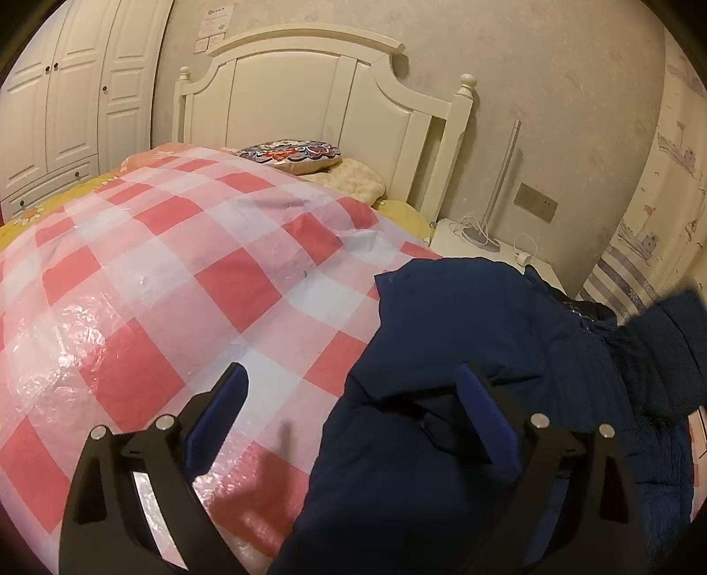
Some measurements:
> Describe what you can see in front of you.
A bedroom with a white-headboard bed covered by a red and white checked plastic sheet, a dark blue padded garment lying on it, a white wardrobe to the left, and a patterned curtain to the right, with black gripper fingers in the foreground.
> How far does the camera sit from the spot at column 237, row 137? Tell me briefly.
Depth: 1.094 m.
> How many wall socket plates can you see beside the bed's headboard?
Just one.
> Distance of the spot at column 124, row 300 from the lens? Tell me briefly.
Somewhere near 0.137 m.
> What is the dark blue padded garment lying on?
It is lying on the bed, on top of the checked plastic sheet.
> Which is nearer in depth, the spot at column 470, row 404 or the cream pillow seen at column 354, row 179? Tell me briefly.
Going with the spot at column 470, row 404.
